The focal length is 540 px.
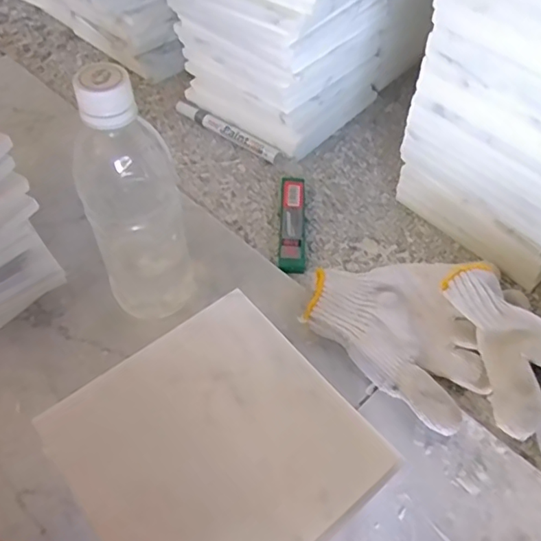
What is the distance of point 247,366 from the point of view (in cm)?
34.0

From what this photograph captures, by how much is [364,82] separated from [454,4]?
0.238m

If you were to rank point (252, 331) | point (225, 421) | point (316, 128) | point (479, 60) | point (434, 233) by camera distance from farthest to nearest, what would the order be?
point (316, 128) → point (434, 233) → point (479, 60) → point (252, 331) → point (225, 421)

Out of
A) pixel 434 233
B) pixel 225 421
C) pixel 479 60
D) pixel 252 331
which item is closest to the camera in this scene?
pixel 225 421

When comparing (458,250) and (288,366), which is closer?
(288,366)

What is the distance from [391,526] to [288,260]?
9.06 inches

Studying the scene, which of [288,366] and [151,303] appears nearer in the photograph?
[288,366]

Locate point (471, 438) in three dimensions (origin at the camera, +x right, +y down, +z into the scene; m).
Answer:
(0.142, 0.118, 0.381)

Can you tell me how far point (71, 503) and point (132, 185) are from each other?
211mm

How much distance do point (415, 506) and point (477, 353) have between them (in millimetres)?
130

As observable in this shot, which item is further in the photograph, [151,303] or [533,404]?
[151,303]

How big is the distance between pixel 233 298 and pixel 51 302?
177 millimetres

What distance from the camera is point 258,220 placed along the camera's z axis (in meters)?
0.527

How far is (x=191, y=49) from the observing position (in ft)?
1.889

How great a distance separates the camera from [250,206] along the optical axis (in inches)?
21.14

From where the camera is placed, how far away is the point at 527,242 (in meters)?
0.444

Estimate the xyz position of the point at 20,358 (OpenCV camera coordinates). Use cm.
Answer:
(-19.5, 6.9, 42.2)

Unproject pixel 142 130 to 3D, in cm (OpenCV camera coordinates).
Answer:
(-7.4, -8.1, 31.3)

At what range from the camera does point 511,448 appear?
1.262 ft

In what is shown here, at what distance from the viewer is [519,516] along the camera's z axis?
13.77 inches

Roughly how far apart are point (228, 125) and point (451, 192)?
0.821 feet

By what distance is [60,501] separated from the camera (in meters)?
0.355

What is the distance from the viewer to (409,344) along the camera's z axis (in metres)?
0.418
